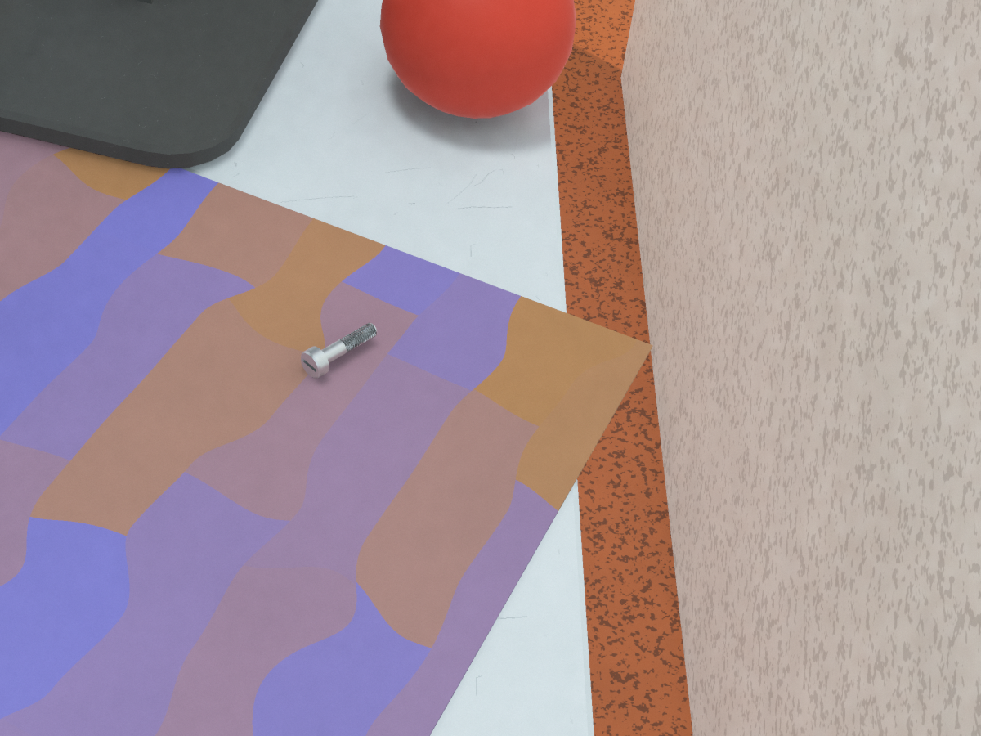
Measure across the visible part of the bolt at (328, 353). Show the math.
True size: about 2.8 cm
Opposite edges: (303, 368), (375, 327)
Size in the image = sqrt((375 - 303)^2 + (368 - 327)^2) = 83 px
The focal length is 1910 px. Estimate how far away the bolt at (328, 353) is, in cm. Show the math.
Depth = focal length * true size / size in the image = 1910 * 2.8 / 83 = 64.4 cm
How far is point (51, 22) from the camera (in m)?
0.708
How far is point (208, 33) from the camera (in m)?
0.714
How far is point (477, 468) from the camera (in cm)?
58.3
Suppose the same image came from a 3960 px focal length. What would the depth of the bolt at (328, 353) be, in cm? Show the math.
Depth = focal length * true size / size in the image = 3960 * 2.8 / 83 = 133.6 cm
